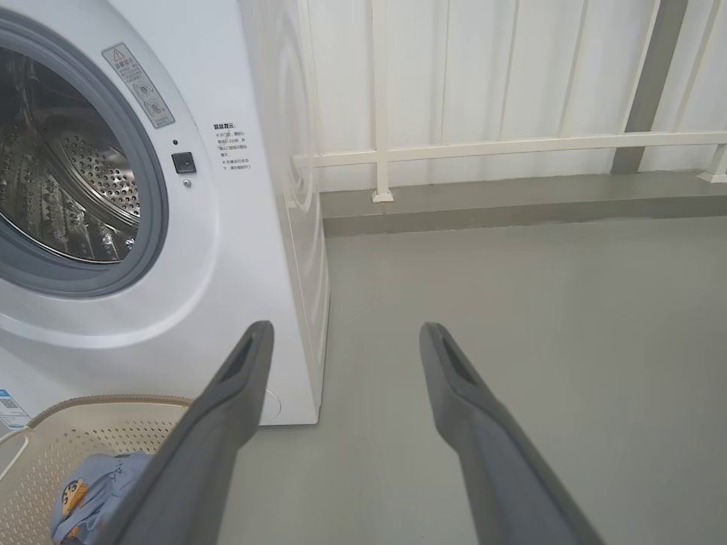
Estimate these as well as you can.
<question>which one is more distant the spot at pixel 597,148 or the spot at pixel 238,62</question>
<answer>The spot at pixel 597,148.</answer>
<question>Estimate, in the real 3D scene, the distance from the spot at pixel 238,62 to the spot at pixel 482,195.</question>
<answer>40.6in.</answer>
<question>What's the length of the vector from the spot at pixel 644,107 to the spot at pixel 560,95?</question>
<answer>10.8in.</answer>
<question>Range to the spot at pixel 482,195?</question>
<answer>48.2in.</answer>
